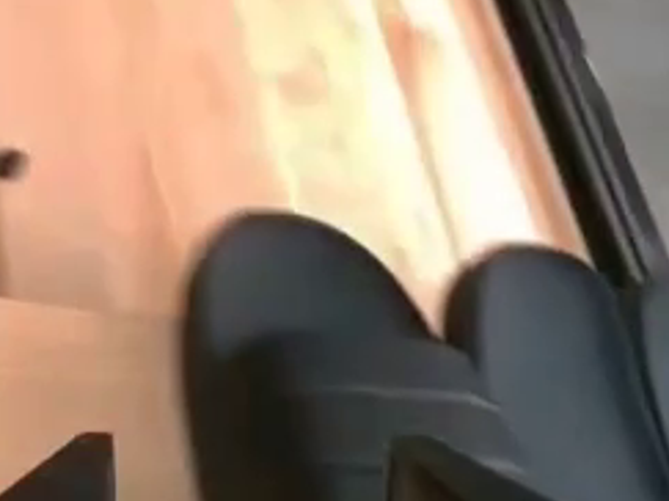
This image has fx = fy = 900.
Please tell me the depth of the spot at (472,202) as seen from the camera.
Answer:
approx. 19.2in
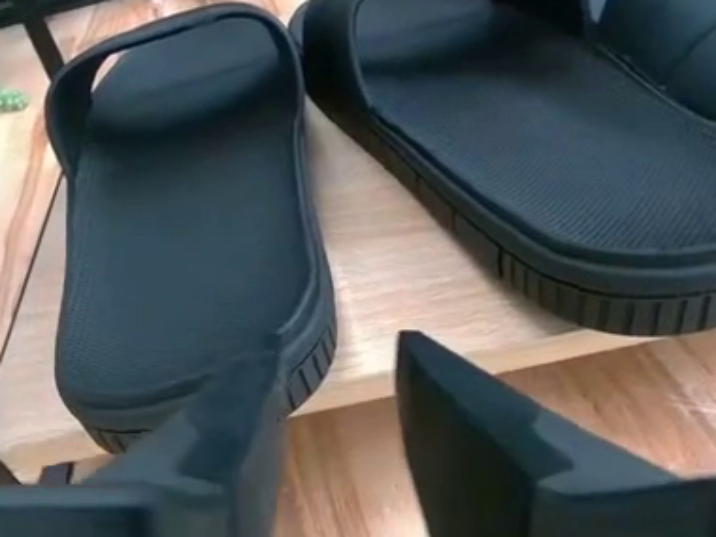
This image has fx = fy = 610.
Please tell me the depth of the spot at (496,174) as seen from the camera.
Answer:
approx. 7.6in
